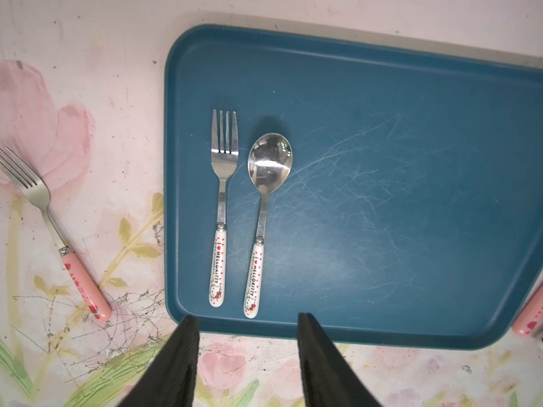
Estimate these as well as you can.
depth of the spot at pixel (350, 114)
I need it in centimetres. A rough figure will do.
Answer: 20 centimetres
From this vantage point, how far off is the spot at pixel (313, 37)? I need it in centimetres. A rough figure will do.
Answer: 17 centimetres
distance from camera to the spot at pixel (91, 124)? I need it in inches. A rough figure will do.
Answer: 7 inches
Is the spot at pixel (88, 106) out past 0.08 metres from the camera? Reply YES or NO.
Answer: YES
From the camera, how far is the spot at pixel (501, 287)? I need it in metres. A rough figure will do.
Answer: 0.27 metres
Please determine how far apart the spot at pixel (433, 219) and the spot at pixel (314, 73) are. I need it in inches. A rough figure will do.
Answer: 7 inches
